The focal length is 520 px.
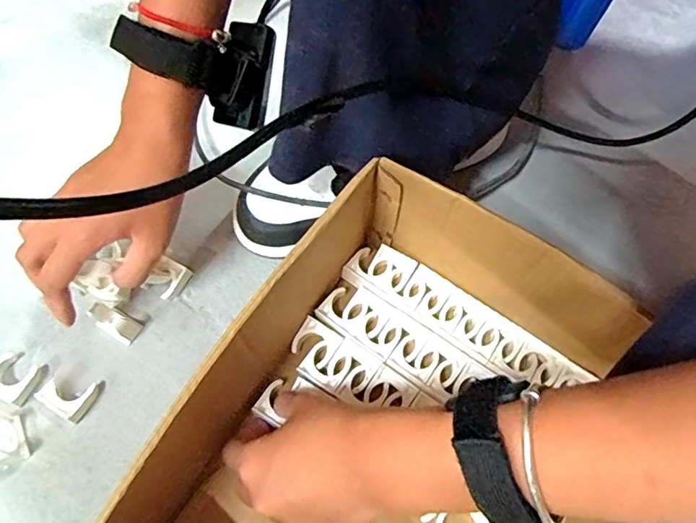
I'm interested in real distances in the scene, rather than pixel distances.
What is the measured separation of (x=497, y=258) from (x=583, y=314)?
63 mm

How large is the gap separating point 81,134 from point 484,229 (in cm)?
40.9

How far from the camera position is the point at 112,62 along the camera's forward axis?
1.754 ft

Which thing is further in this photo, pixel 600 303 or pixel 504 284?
pixel 504 284

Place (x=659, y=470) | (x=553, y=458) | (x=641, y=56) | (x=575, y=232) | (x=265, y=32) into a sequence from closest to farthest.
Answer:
(x=659, y=470) → (x=553, y=458) → (x=265, y=32) → (x=575, y=232) → (x=641, y=56)

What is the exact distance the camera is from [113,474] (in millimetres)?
367

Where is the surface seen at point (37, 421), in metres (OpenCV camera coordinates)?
(-0.228, 0.117, 0.385)

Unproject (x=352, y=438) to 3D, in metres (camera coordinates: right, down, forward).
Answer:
(0.002, 0.088, 0.262)

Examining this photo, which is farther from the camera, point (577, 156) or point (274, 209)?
point (577, 156)

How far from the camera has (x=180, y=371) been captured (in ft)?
1.310

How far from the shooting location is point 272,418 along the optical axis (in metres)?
0.369

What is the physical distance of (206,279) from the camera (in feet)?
1.400

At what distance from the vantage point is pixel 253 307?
0.291 meters

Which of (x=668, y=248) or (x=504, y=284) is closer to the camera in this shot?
(x=504, y=284)

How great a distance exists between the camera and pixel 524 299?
1.214 ft

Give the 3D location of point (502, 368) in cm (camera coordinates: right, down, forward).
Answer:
(11.3, 7.8, 38.5)

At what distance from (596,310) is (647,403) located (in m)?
0.150

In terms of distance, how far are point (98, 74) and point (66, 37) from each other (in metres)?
0.050

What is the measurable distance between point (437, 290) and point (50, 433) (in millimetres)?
306

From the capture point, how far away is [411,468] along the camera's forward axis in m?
0.236

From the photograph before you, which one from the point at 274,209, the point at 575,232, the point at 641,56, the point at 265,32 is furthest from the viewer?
the point at 641,56

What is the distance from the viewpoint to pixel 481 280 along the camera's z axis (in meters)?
0.386

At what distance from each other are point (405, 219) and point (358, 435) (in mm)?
165
